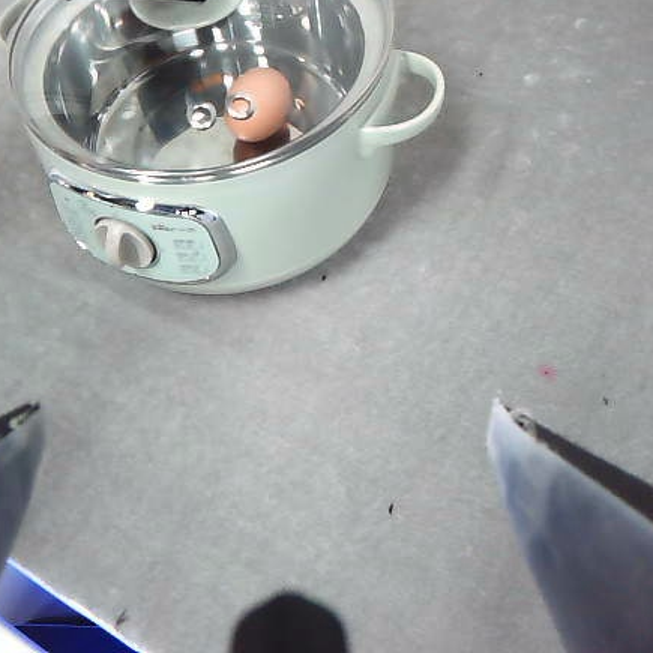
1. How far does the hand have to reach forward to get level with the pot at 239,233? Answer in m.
0.267 meters
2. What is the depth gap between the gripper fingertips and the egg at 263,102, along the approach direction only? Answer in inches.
13.0 inches
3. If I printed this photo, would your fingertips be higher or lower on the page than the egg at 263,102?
Lower
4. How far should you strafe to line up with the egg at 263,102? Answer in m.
0.010 meters left
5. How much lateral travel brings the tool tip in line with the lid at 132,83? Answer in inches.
4.2 inches left
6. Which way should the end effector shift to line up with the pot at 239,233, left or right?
Left
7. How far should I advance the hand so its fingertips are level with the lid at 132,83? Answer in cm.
39.7 centimeters
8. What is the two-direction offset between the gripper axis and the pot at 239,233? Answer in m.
0.024 meters left / 0.040 meters down
